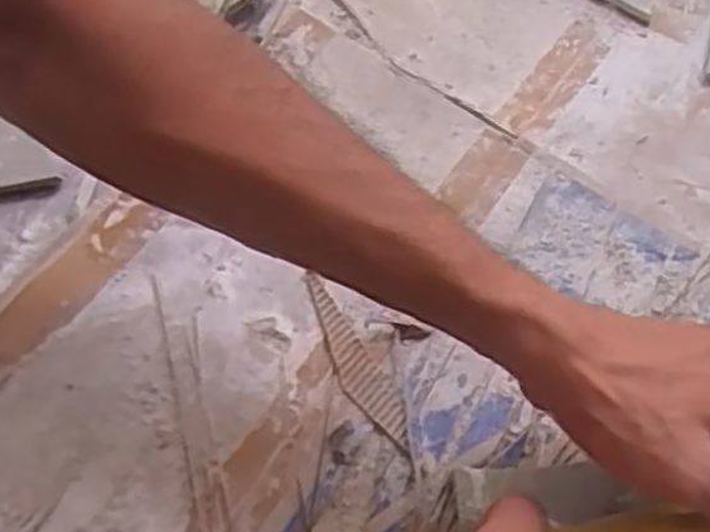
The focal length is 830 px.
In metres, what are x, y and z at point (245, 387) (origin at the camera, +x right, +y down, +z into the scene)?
(-0.055, 0.061, 0.472)

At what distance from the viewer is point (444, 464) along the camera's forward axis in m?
0.446

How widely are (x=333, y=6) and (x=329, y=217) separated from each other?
0.908 feet

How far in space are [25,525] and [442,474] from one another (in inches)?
7.82

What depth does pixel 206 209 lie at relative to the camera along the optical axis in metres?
0.355

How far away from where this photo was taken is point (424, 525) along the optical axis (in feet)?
1.433

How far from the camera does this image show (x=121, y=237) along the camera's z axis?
0.506 m

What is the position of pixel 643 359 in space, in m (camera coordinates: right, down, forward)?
(0.116, 0.038, 0.332)

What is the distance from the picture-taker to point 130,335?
1.595 feet

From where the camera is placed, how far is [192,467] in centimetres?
45.9

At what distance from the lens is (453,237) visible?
332mm

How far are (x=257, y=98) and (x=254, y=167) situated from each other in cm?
2.6

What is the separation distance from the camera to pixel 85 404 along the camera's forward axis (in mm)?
475

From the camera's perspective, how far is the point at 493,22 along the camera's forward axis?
556 millimetres

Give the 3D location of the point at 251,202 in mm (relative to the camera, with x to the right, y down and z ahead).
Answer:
(-39, -26, 339)
